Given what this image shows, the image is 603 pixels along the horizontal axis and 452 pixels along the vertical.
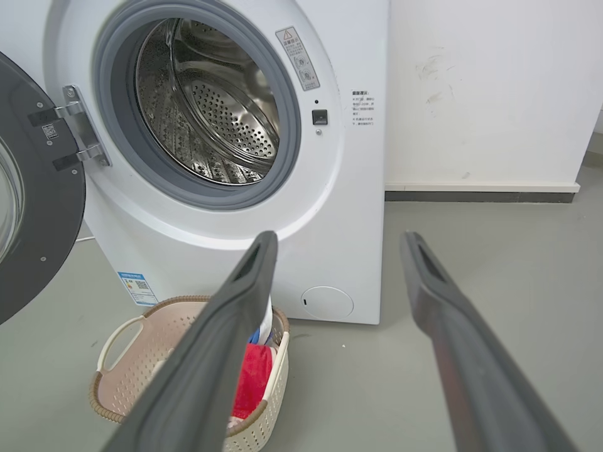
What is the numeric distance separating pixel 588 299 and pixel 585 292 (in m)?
0.021

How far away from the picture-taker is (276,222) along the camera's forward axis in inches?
22.93

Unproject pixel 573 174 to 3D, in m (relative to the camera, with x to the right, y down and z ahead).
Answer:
(0.910, -0.173, 0.943)

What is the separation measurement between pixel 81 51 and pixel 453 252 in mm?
931

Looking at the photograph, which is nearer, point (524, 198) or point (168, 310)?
point (168, 310)

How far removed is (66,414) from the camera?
637mm

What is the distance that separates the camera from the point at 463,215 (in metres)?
1.009

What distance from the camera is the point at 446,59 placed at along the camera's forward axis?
851 mm

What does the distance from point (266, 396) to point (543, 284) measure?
28.49 inches

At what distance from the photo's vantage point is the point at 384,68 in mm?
383

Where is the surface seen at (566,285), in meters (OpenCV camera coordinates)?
(0.666, 0.152, 0.712)

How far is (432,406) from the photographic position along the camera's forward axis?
54.5 centimetres

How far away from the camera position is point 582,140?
2.896 ft

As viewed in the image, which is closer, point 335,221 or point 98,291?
point 335,221

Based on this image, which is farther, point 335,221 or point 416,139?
point 416,139

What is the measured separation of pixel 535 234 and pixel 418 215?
0.360 meters

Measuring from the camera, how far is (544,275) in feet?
2.459

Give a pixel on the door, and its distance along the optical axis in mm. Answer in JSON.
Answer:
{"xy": [9, 207], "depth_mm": 482}
